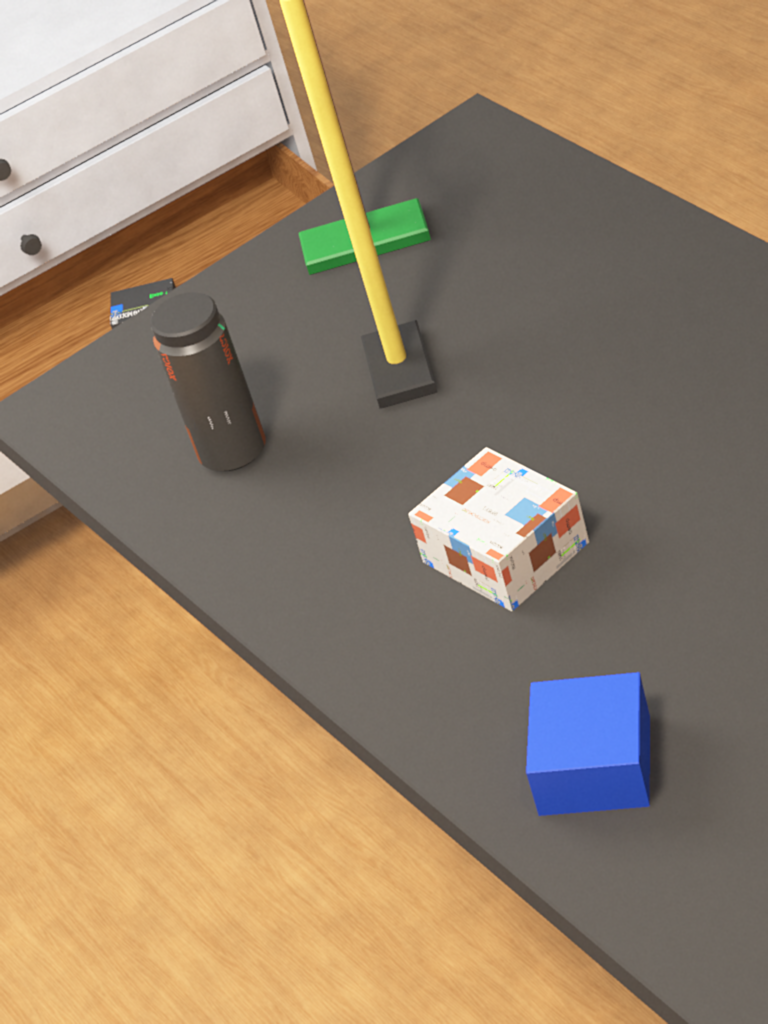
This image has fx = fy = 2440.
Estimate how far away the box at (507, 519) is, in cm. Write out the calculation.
Actual size ~ 11.0 cm
Edges: (447, 574), (551, 480)
Apparent size = sqrt((551 - 447)**2 + (574 - 480)**2) = 140 px
Distance from the camera = focal length * actual size / apparent size = 2440 * 11.0 / 140 = 191.7 cm
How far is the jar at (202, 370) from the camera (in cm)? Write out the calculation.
Actual size ~ 15.9 cm
Edges: (176, 295), (237, 468)
Apparent size = sqrt((237 - 176)**2 + (468 - 295)**2) = 183 px
Distance from the camera = focal length * actual size / apparent size = 2440 * 15.9 / 183 = 212.0 cm
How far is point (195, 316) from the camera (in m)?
1.968
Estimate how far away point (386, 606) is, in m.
1.897
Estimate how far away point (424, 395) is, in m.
2.069
